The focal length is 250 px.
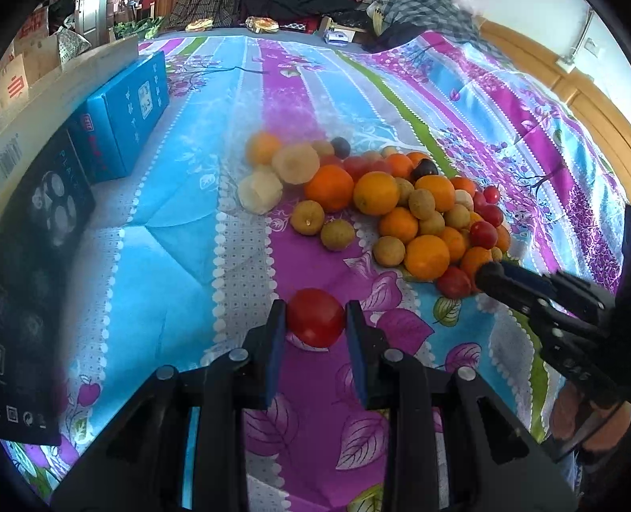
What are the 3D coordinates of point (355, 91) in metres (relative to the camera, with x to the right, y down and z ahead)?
(0.079, -0.316, 0.391)

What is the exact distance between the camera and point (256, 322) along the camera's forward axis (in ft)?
0.463

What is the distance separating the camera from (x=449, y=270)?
0.603 feet

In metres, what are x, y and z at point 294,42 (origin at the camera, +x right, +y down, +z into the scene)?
(-0.067, -0.716, 0.590)

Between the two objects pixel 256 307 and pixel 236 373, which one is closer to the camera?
pixel 236 373

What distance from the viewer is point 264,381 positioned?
7.0 centimetres

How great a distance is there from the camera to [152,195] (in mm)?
162

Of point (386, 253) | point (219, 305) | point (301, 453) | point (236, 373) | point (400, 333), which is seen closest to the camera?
point (236, 373)

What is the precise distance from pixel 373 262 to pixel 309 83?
1.196 ft

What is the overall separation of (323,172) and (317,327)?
123mm

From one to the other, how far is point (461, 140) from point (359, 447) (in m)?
0.545

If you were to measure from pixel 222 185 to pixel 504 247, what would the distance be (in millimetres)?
301

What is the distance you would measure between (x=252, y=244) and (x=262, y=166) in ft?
0.217

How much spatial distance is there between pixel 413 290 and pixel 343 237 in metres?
0.070

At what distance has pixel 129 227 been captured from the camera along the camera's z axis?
13.9cm

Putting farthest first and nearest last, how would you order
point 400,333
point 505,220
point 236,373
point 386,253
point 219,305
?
1. point 505,220
2. point 386,253
3. point 400,333
4. point 219,305
5. point 236,373

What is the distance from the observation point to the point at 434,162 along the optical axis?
1.027ft

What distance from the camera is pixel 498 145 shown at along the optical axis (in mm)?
450

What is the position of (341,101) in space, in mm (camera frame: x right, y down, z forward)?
(43, -255, 347)

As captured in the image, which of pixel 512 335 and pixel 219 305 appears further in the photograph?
pixel 512 335

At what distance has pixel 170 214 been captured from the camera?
0.158 meters

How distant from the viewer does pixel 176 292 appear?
0.133 metres

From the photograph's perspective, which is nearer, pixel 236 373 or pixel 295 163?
pixel 236 373
